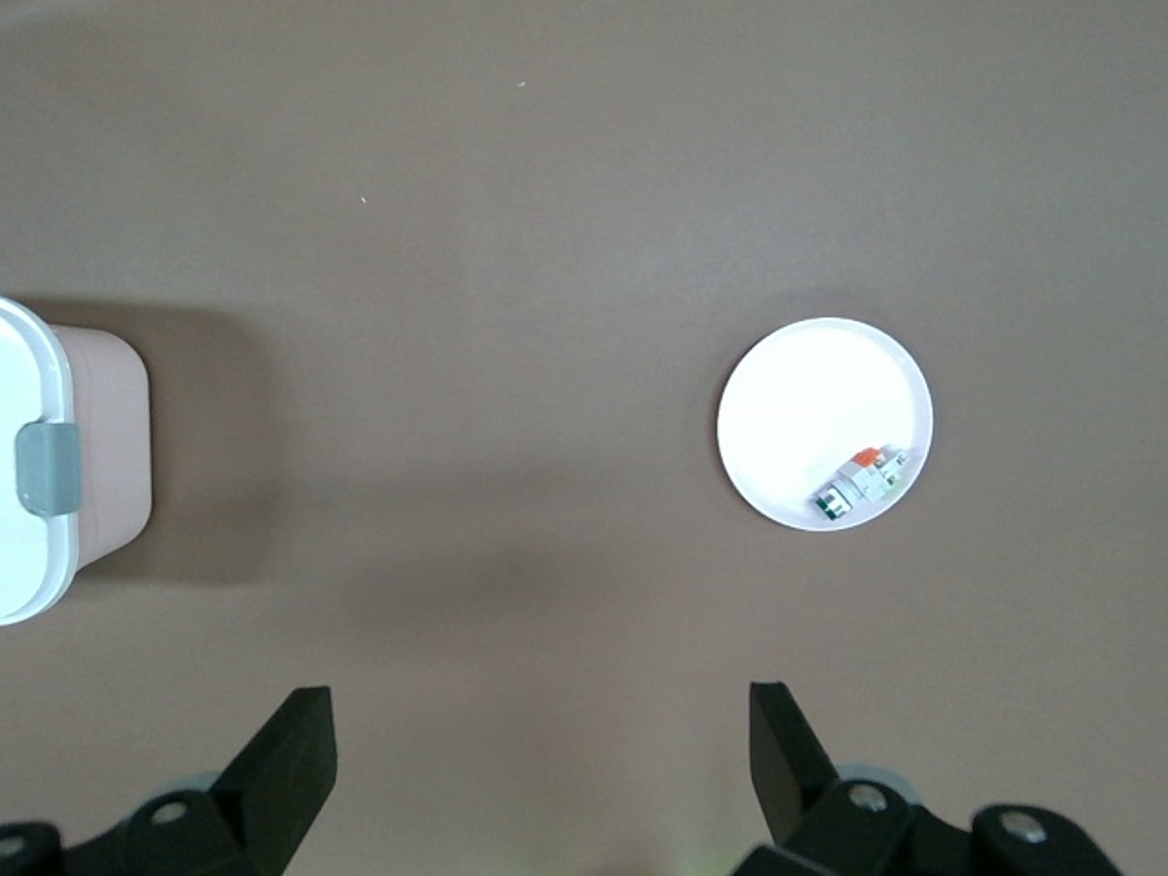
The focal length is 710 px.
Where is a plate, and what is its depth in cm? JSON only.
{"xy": [825, 391], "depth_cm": 61.6}
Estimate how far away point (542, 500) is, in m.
0.64
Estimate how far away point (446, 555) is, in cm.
64.6
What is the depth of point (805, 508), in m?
0.62
